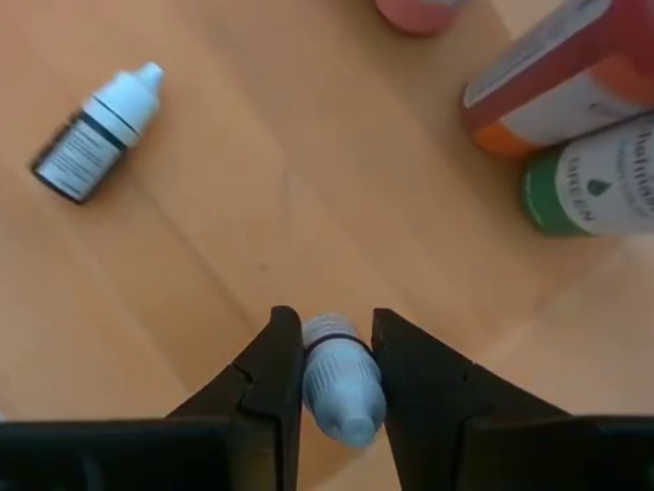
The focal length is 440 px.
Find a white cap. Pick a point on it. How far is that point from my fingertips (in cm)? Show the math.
Where the fingertips would meet: at (338, 324), depth ≈ 10.9 cm
White cap: at (127, 94), depth ≈ 13.2 cm
Forward = object depth − fingertip depth = 13.2 − 10.9 = 2.3 cm
Right of the fingertips ≈ -6.1 cm
Down from the fingertips ≈ -6.5 cm
Distance = √(forward² + right² + down²) = √(2.3² + (-6.1)² + (-6.5)²) = 9.2 cm
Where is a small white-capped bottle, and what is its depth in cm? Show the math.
Position in the image: (89, 147)
Edges: (51, 189), (159, 67)
Span in pixels = √((159 − 51)² + (189 − 67)²) = 163 px
Actual span ≈ 4.9 cm
Distance = focal length × actual span ÷ span in pixels = 440 × 4.9 ÷ 163 = 13.2 cm
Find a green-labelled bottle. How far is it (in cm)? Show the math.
Position in the image: (634, 179)
Edges: (624, 123), (630, 233)
Span in pixels = √((630 − 624)² + (233 − 123)²) = 110 px
Actual span ≈ 2.9 cm
Distance = focal length × actual span ÷ span in pixels = 440 × 2.9 ÷ 110 = 11.6 cm
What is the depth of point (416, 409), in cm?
7.5
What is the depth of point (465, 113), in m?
0.155
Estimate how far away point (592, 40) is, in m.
0.095
